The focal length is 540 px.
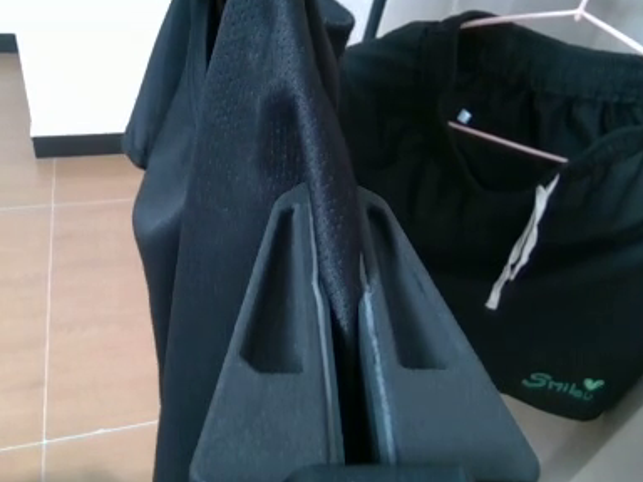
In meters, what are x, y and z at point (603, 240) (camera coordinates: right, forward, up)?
(0.279, 0.549, 0.001)

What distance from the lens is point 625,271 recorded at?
56.0cm

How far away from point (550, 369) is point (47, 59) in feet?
5.685

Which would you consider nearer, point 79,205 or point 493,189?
point 493,189

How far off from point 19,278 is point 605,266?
4.800 ft

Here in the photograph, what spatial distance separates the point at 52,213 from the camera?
1673 millimetres

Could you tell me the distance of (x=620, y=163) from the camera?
1.661ft

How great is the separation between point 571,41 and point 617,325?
306 millimetres

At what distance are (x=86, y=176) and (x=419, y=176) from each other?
1592mm

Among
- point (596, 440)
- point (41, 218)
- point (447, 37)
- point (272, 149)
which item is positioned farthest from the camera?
point (41, 218)

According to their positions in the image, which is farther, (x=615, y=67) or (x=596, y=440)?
(x=596, y=440)

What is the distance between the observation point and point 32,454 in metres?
1.155

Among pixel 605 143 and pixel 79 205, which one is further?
pixel 79 205

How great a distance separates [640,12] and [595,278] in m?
0.273

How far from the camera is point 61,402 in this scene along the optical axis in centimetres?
125.1

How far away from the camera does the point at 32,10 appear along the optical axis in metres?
1.597

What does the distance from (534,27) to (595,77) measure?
74 mm

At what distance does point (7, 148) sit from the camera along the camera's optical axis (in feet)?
6.028

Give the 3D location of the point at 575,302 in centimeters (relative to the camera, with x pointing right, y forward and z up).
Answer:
(27.3, 59.9, -6.6)

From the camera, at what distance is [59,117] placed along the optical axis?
182.5cm

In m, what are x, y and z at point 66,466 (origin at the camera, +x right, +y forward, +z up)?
(-0.561, 1.155, -0.495)

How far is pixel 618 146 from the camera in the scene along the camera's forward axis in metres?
0.492

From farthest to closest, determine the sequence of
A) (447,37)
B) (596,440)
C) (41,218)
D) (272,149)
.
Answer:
(41,218) > (596,440) > (447,37) > (272,149)
